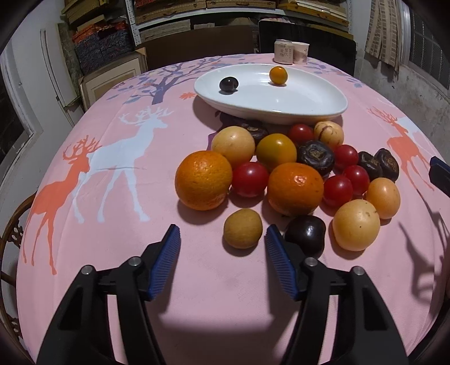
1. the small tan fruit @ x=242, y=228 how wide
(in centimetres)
2.6 cm
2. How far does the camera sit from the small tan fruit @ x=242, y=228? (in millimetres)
108 mm
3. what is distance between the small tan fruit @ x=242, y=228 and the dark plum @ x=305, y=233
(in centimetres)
4.1 cm
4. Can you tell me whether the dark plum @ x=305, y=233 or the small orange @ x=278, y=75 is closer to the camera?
The dark plum
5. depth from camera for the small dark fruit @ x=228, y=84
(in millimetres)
252 mm
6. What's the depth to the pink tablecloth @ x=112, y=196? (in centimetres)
15.7 cm
